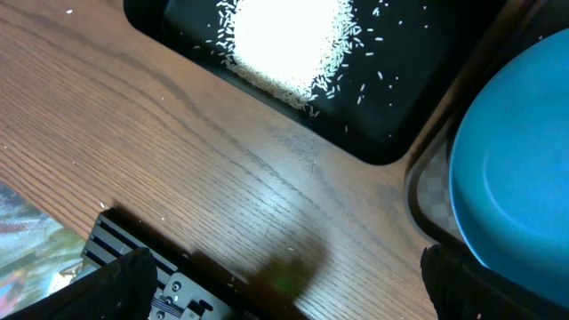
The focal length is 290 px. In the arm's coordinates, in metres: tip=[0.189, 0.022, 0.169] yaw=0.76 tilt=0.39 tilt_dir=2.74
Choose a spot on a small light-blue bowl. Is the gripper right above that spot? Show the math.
Small light-blue bowl: pixel (508, 183)
Spot straight below the gripper: (317, 178)
Offset right in the image: about 0.161 m
Offset up in the image: about 0.003 m
Image right, in the arm's axes = (cos(yaw), sin(yaw)) = (cos(0.76), sin(0.76)) = (0.725, 0.689)
Image up, in the arm's axes = (-sin(yaw), cos(yaw)) = (-0.689, 0.725)
Move = offset right * image right + offset up * image up = 0.161 * (0.725, 0.689) + 0.003 * (-0.689, 0.725) = (0.115, 0.113) m
New position = tip + move = (0.189, 0.022) + (0.115, 0.113) = (0.304, 0.135) m
Distance to move = sqrt(0.115^2 + 0.113^2) = 0.161 m
Lined up (within 0.02 m)? 0.161 >= 0.02, so no
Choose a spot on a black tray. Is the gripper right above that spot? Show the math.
Black tray: pixel (421, 53)
Spot straight below the gripper: (317, 178)
Offset right in the image: about 0.087 m
Offset up in the image: about 0.110 m
Image right, in the arm's axes = (cos(yaw), sin(yaw)) = (cos(0.76), sin(0.76)) = (0.725, 0.689)
Image up, in the arm's axes = (-sin(yaw), cos(yaw)) = (-0.689, 0.725)
Move = offset right * image right + offset up * image up = 0.087 * (0.725, 0.689) + 0.110 * (-0.689, 0.725) = (-0.013, 0.140) m
New position = tip + move = (0.189, 0.022) + (-0.013, 0.140) = (0.176, 0.162) m
Distance to move = sqrt((-0.013)^2 + 0.140^2) = 0.141 m
Lined up (within 0.02 m)? 0.141 >= 0.02, so no
